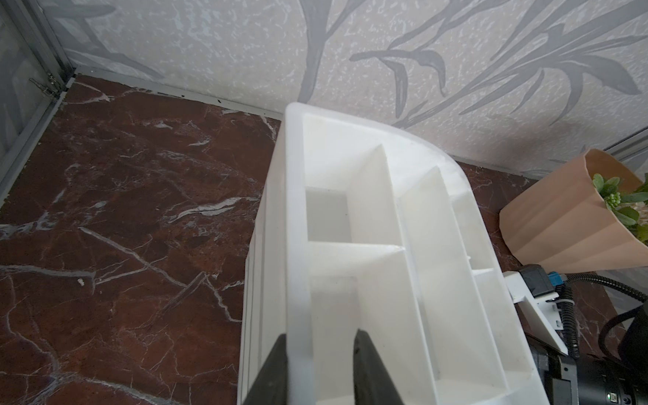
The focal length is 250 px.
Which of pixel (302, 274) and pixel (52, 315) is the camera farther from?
Pixel (52, 315).
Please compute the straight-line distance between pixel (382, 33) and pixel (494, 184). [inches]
Around 18.1 in.
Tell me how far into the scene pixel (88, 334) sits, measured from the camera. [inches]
Around 10.2 in.
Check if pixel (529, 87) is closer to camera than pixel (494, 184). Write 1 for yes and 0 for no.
1
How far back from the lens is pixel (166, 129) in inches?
Around 15.3 in.
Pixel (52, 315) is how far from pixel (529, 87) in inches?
Around 31.6 in.
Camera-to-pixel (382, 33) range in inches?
Around 15.6 in.
